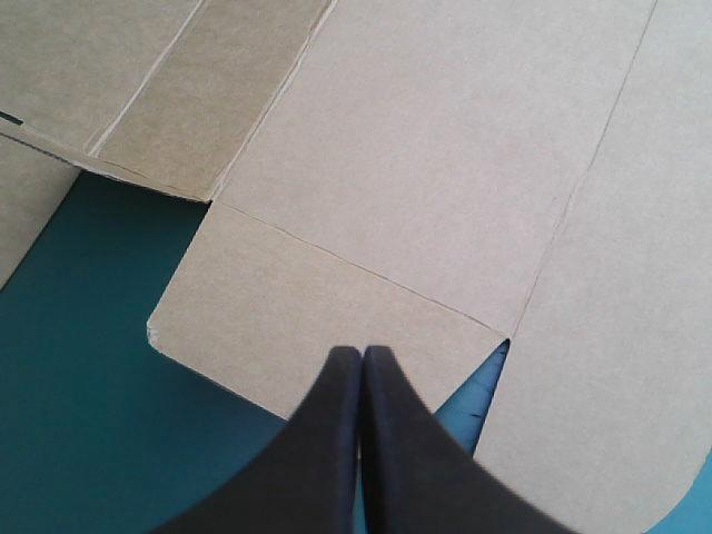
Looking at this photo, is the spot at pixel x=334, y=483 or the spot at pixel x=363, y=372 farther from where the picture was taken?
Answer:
The spot at pixel x=363, y=372.
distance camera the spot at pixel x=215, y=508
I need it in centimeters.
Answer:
About 6.3 centimetres.
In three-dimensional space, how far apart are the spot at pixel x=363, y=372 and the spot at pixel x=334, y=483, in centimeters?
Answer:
About 3.5 centimetres.
